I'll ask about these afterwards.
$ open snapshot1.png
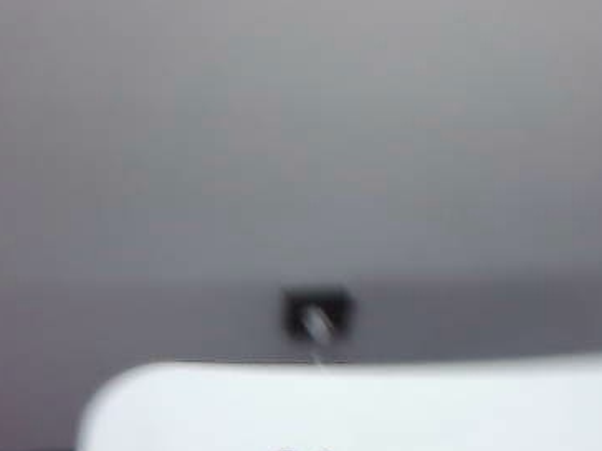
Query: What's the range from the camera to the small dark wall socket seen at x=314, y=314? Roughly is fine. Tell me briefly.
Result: Approximately 103 cm.
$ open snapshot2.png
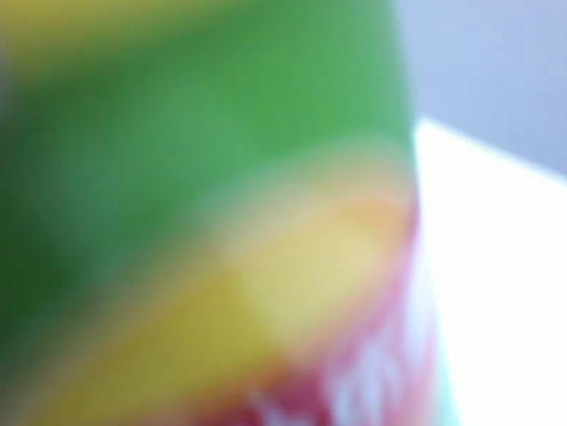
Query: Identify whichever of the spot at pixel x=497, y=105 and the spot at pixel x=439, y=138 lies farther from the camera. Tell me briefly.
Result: The spot at pixel x=497, y=105, I'd say.
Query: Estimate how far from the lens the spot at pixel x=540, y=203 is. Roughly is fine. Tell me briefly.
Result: 32 cm.
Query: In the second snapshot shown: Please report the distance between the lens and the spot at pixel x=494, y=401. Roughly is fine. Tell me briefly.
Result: 23 cm from the camera.
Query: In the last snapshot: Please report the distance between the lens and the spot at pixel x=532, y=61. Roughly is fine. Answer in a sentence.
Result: That's 73 cm.
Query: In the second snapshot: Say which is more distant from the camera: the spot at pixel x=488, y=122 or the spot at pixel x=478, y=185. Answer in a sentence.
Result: The spot at pixel x=488, y=122 is the more distant one.
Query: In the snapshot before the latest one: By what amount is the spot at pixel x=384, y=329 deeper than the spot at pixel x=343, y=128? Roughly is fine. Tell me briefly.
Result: Close to 23 cm.
